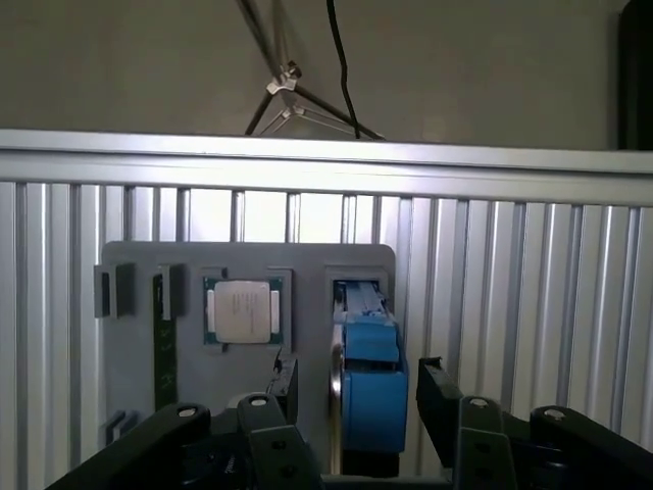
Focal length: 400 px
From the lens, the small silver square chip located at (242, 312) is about 10 inches away.
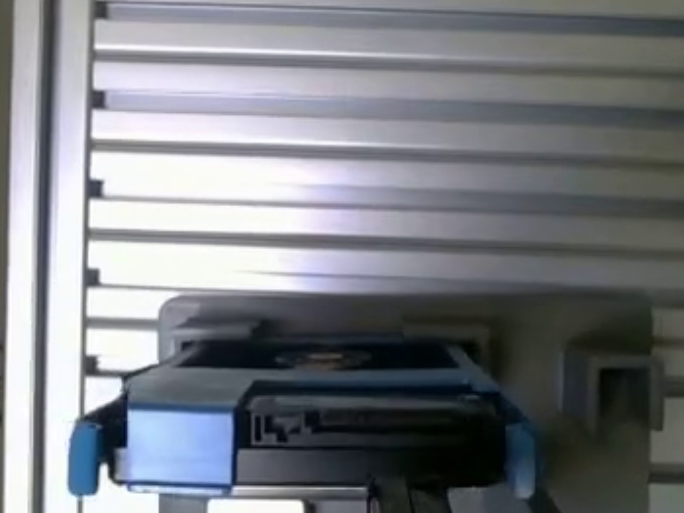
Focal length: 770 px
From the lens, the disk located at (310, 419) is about 7 inches away.
